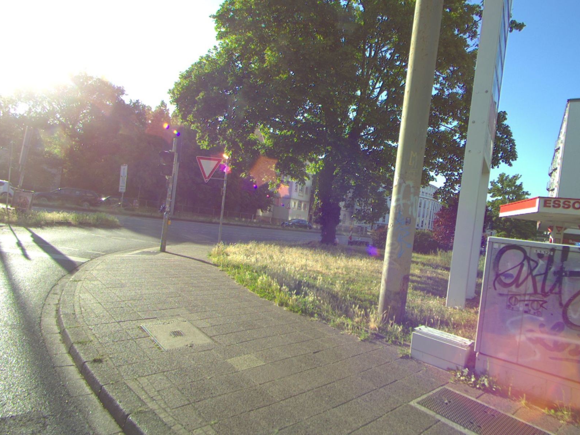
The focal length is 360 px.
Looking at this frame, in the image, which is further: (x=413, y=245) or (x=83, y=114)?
(x=83, y=114)

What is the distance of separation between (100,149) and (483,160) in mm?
54992

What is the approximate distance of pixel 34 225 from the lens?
14283mm

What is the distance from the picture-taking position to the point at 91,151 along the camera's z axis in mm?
58628

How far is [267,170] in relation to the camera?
12429 millimetres

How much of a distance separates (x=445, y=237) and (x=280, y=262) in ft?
38.9

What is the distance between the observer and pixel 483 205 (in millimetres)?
7369

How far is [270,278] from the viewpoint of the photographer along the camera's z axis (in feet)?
21.7

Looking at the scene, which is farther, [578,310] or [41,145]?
[41,145]

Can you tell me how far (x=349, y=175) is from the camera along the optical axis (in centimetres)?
1348

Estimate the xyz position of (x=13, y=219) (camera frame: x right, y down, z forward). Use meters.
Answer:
(-10.32, 0.08, 14.07)

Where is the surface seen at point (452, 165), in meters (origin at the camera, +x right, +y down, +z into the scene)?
(5.74, -1.78, 12.35)

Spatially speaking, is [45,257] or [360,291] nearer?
[360,291]

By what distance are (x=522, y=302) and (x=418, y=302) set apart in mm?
2849

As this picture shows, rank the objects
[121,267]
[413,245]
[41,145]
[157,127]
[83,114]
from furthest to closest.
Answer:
[83,114] > [157,127] > [41,145] > [121,267] > [413,245]

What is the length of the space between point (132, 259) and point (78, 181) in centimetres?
4630

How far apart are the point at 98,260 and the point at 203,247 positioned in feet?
18.4

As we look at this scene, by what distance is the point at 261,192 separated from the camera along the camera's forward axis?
55913 mm

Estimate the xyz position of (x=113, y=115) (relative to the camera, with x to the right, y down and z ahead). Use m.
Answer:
(-24.03, -13.37, 50.91)

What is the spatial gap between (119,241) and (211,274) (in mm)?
7081

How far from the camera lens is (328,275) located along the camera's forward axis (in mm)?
7917

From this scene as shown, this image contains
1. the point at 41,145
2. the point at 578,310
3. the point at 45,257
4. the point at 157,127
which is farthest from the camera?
the point at 157,127

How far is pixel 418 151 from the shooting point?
15.5 ft
